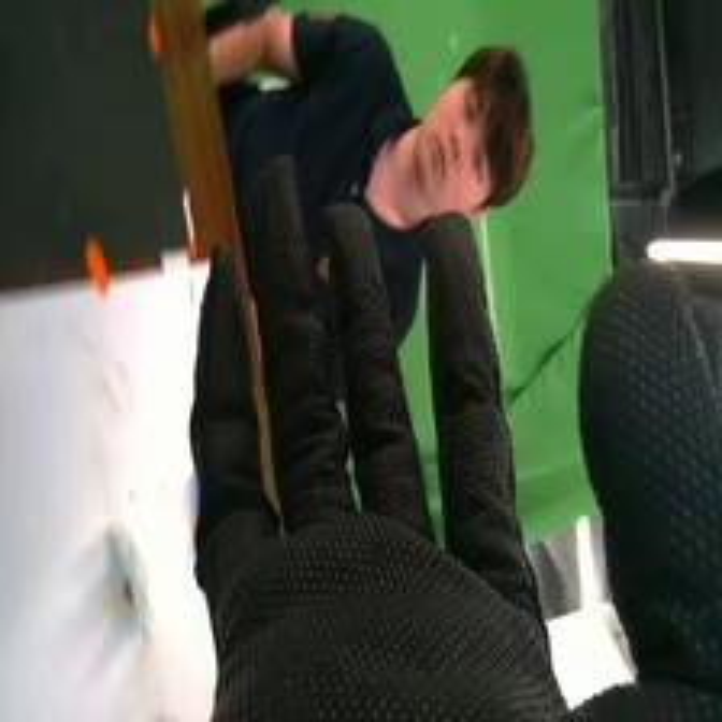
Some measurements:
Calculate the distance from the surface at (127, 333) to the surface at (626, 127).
356.1 cm
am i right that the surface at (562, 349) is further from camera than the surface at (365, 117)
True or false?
True
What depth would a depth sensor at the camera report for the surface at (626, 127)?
283.9 cm
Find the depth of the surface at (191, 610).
29.1 cm
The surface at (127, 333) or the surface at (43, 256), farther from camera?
The surface at (127, 333)
